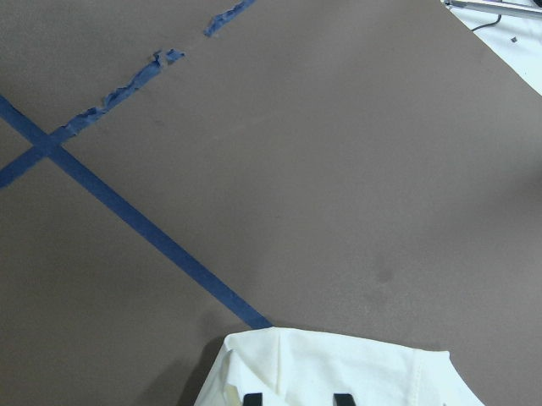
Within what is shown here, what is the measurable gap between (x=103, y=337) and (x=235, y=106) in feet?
0.57

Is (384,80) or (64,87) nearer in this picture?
(64,87)

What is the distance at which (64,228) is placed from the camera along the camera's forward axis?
0.22 m

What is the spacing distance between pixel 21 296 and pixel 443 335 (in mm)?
272

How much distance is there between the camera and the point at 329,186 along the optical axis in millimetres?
295

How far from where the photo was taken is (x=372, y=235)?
294 millimetres

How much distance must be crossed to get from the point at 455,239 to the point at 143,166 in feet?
0.81

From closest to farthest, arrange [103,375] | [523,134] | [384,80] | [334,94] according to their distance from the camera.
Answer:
[103,375]
[334,94]
[384,80]
[523,134]

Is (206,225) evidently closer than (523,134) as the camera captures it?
Yes

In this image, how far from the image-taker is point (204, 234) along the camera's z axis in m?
0.25

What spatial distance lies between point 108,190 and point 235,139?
9.2cm

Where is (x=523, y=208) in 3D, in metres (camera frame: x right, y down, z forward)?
(0.234, 0.003, 0.364)

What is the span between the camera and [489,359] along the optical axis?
11.58 inches

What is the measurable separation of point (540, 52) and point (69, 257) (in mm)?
791

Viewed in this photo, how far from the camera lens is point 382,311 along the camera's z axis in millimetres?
276

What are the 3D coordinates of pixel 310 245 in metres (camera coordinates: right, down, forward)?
(0.027, 0.028, 0.273)

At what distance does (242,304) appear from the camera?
0.24 m

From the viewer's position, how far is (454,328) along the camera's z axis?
0.959ft

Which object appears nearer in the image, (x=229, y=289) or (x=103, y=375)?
(x=103, y=375)

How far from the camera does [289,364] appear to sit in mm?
239

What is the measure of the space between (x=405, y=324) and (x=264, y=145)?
0.16 metres

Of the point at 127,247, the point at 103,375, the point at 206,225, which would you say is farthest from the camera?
the point at 206,225

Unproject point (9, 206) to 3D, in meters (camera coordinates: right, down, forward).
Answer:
(-0.144, 0.001, 0.216)
